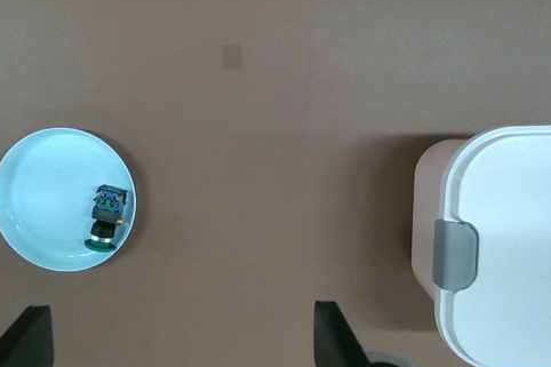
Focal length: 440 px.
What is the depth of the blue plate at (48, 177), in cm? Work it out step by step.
Real span: about 18.3 cm
Opposite edges: (64, 128), (64, 271)
Span in the image = 271 - 128 = 143 px
Depth = focal length * real span / span in the image = 440 * 18.3 / 143 = 56.3 cm
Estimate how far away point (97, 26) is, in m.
0.550
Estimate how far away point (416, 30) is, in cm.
53.6
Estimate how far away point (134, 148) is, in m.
0.563
